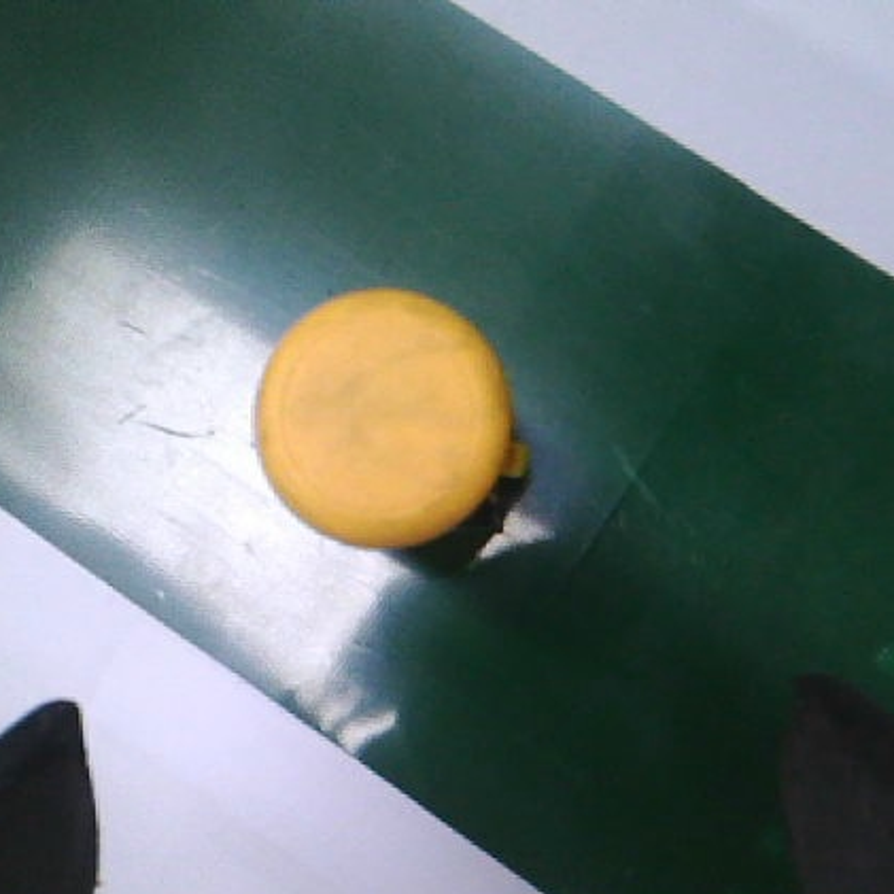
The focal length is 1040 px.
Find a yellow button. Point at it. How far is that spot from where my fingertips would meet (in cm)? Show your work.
Where the fingertips would meet: pixel (454, 772), depth ≈ 11.7 cm
Yellow button: pixel (385, 398), depth ≈ 13.3 cm
Ahead = object depth − fingertip depth = 13.3 − 11.7 = 1.6 cm
Right of the fingertips ≈ -0.8 cm
Down from the fingertips ≈ -4.3 cm
Straight-line distance = √(ahead² + right² + down²) = √(1.6² + (-0.8)² + (-4.3)²) = 4.7 cm
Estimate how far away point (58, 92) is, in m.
0.24
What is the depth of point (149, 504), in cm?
22.8
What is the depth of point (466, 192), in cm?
22.7
